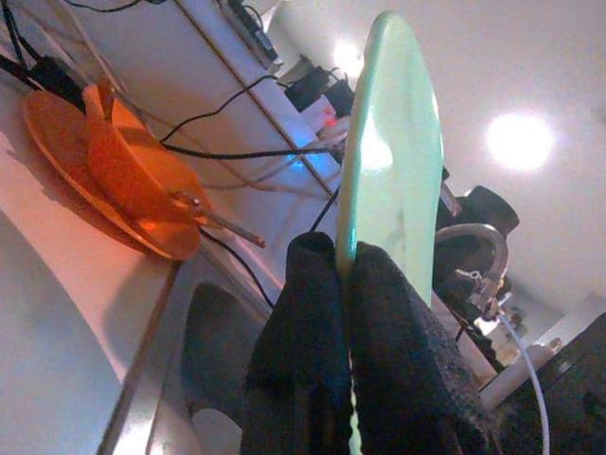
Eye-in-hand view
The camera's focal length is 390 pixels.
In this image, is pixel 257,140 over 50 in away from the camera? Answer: no
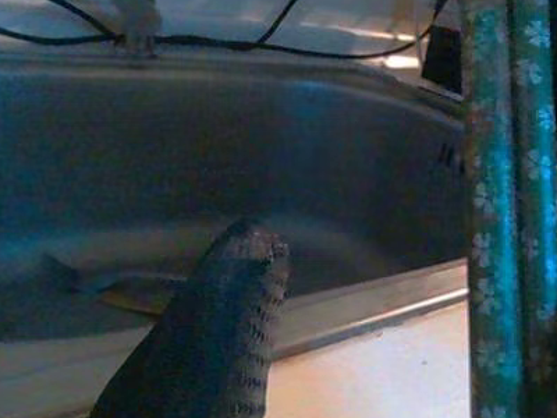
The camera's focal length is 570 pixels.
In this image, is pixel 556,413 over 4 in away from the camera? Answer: no
